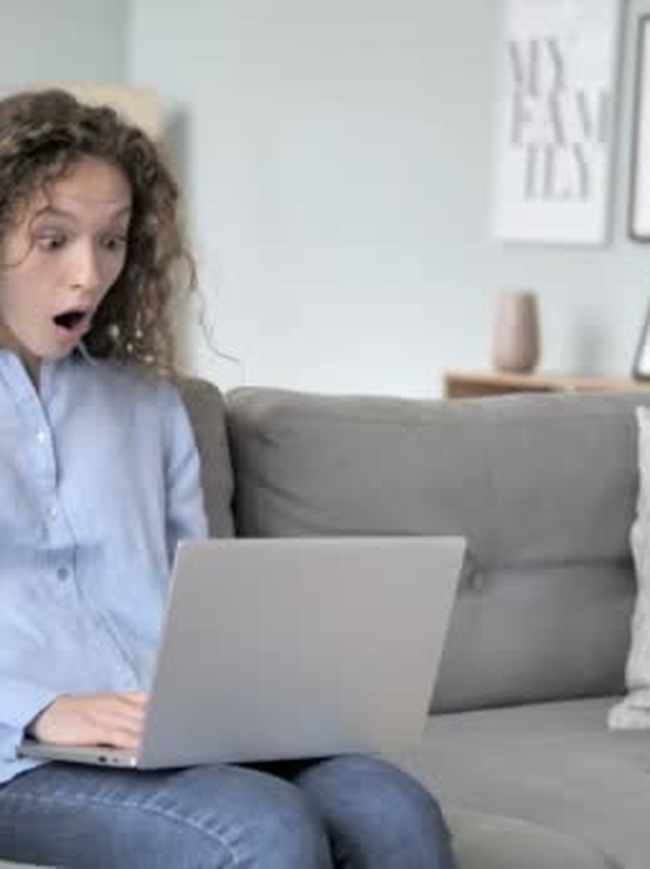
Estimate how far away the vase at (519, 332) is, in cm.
578.9
